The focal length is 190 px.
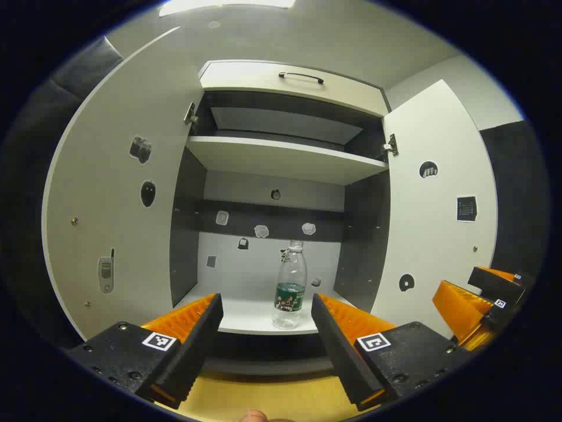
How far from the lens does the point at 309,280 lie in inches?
23.07

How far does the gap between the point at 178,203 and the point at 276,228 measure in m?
0.324

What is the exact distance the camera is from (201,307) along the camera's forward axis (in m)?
0.112

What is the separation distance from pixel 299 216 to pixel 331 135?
13.28 inches

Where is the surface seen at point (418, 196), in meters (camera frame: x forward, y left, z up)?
(0.288, -0.266, 0.033)

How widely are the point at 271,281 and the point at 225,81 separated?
0.667 metres

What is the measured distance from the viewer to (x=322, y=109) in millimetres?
421

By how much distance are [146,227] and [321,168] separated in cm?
43.6

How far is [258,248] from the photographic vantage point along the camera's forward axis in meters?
0.581

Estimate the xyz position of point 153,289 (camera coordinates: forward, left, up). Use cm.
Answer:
(22.3, 20.1, -14.2)

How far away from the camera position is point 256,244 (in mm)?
581

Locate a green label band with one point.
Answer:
(291, 285)

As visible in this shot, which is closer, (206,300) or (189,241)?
(206,300)

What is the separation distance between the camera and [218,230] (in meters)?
0.572

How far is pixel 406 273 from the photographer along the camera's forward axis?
27.8 cm

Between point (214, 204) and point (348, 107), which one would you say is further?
point (214, 204)

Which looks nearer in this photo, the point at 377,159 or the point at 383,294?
the point at 383,294

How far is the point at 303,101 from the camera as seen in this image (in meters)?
0.387
